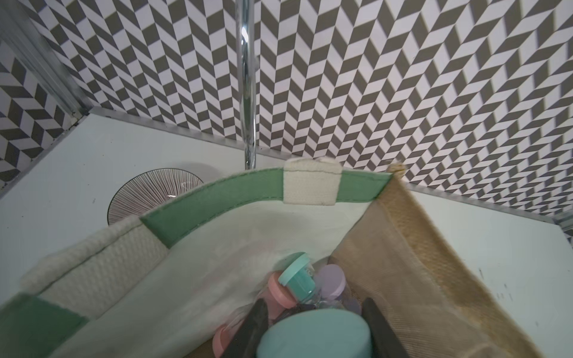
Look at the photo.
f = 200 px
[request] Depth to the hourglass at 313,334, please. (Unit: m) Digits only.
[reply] 0.074
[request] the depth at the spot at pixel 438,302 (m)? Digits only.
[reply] 0.144
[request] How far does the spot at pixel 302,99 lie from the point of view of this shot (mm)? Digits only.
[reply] 369
